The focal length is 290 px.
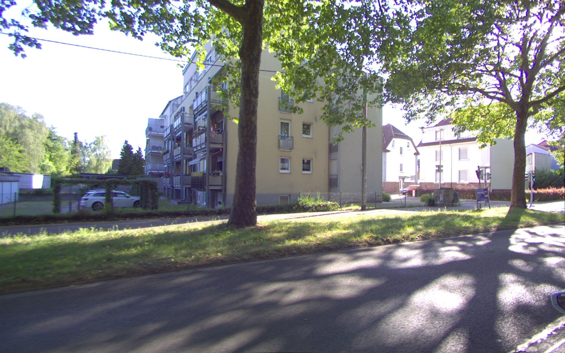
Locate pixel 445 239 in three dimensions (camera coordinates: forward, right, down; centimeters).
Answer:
(770, 427, 155)

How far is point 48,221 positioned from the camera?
10.7m

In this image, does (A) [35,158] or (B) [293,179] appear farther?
(A) [35,158]

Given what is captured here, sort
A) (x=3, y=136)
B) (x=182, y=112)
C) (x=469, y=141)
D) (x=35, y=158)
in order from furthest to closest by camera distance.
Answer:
(x=35, y=158)
(x=3, y=136)
(x=469, y=141)
(x=182, y=112)

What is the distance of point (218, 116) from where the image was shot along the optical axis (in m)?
22.1

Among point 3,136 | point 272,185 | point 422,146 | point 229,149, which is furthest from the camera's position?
point 3,136

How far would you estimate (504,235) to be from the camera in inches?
333

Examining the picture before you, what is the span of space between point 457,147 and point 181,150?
36231mm

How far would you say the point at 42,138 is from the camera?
6148 centimetres

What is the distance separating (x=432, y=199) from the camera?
72.8 feet

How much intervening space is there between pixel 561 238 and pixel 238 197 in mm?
9040

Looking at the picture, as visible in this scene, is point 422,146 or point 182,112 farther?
point 422,146

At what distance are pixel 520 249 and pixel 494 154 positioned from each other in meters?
38.8

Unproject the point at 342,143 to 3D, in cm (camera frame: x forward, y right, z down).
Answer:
(2306, 461, -269)

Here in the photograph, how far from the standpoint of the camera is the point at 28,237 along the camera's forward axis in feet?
22.6

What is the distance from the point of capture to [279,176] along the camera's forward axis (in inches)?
849

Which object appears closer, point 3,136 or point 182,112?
point 182,112

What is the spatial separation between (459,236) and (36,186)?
1657 inches

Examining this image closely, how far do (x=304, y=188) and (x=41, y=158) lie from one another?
68826mm

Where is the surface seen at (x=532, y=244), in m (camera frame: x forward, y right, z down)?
(7.36, 6.30, 1.59)

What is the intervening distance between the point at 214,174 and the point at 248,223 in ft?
39.7

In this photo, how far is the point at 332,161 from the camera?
23.5 meters

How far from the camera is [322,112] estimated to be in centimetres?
998
